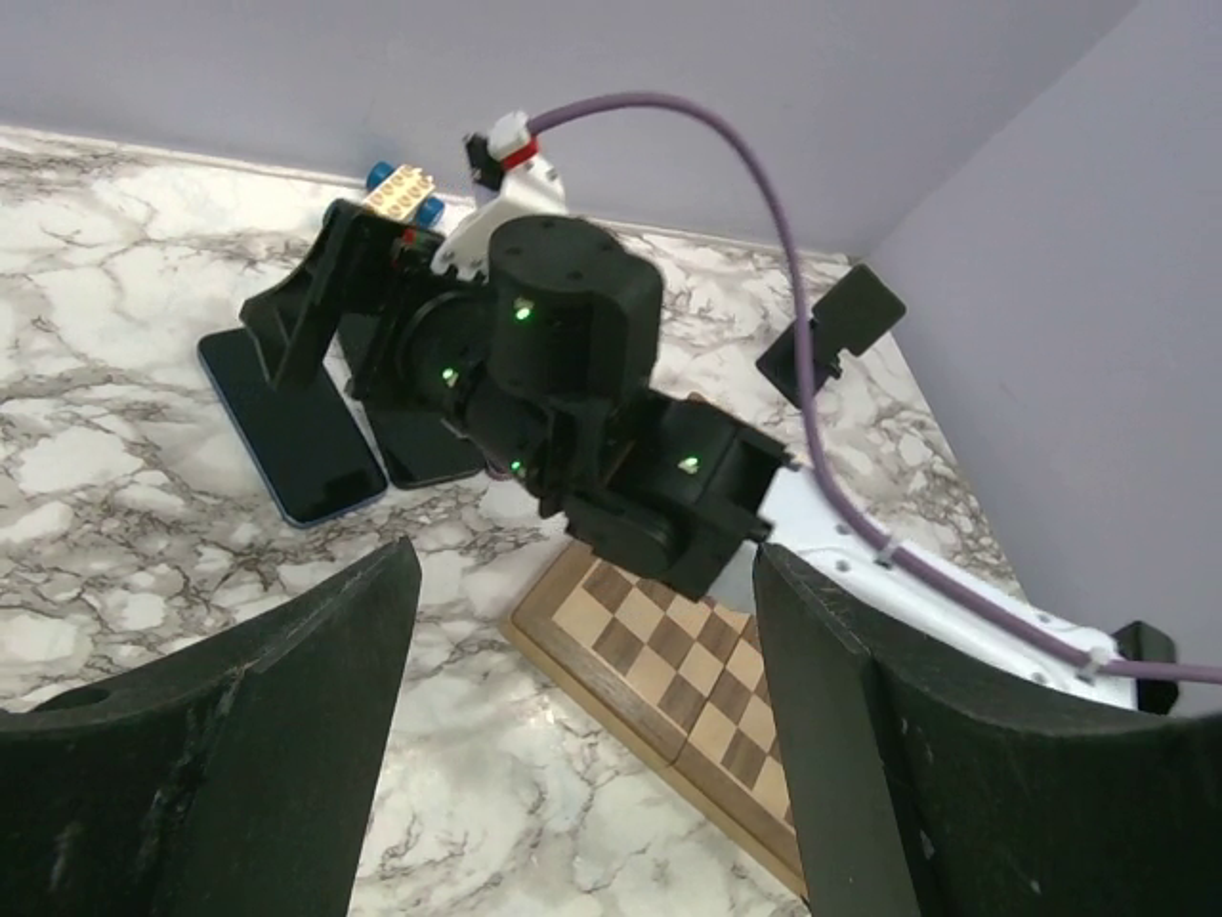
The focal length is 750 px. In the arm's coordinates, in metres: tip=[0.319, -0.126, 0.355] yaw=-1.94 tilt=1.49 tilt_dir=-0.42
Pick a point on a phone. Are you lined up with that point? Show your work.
Phone: pixel (302, 438)
Spot straight below the gripper: (300, 819)
Offset right in the picture ≈ -0.051 m
Offset up in the picture ≈ 0.224 m
Picture right, in the arm's axes = (cos(yaw), sin(yaw)) = (cos(-1.94), sin(-1.94)) = (-0.361, -0.933)
Picture up, in the arm's axes = (-sin(yaw), cos(yaw)) = (0.933, -0.361)
Move = offset right × picture right + offset up × picture up = -0.051 × (-0.361, -0.933) + 0.224 × (0.933, -0.361) = (0.227, -0.033) m
New position = tip + move = (0.319, -0.126) + (0.227, -0.033) = (0.546, -0.159) m
Length of the move = √(0.227² + (-0.033)²) = 0.229 m
Lined up (within 0.02 m)? 0.229 ≥ 0.02, so no
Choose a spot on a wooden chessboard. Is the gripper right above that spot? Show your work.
Wooden chessboard: pixel (663, 667)
Spot straight below the gripper: (300, 819)
Offset right in the picture ≈ 0.212 m
Offset up in the picture ≈ 0.109 m
Picture right, in the arm's axes = (cos(yaw), sin(yaw)) = (cos(-1.94), sin(-1.94)) = (-0.361, -0.933)
Picture up, in the arm's axes = (-sin(yaw), cos(yaw)) = (0.933, -0.361)
Move = offset right × picture right + offset up × picture up = 0.212 × (-0.361, -0.933) + 0.109 × (0.933, -0.361) = (0.025, -0.237) m
New position = tip + move = (0.319, -0.126) + (0.025, -0.237) = (0.344, -0.363) m
Length of the move = √(0.025² + (-0.237)²) = 0.238 m
Lined up (within 0.02 m)? 0.238 ≥ 0.02, so no
